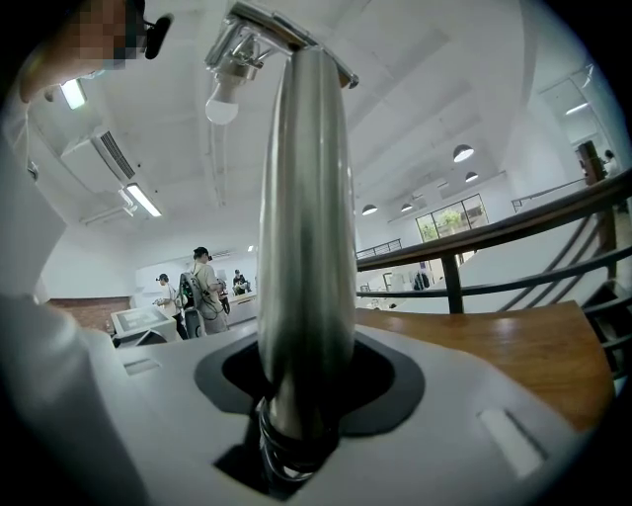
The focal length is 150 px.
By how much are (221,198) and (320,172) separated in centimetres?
440.4

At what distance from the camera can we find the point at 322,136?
66mm

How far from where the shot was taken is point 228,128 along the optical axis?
181.3 centimetres

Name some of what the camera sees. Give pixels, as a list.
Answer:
- bulb (225,100)

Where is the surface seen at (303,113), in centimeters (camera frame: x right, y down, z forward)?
(-0.7, -7.4, 6.4)

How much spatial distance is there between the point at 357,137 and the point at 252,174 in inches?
104.90

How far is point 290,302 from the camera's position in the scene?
6.4 centimetres

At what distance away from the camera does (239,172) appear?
296.3cm

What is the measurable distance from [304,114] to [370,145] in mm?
4339

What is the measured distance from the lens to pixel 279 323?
2.54 inches

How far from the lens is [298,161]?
2.56 inches

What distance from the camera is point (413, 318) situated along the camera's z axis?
0.515 meters

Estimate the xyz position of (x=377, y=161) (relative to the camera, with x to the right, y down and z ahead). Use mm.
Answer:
(1816, -2597, 3833)

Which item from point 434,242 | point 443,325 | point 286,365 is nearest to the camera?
point 286,365

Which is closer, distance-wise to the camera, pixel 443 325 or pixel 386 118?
pixel 443 325

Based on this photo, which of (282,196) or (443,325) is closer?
(282,196)

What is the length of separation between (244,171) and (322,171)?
3.801 metres

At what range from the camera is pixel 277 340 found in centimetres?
6.4
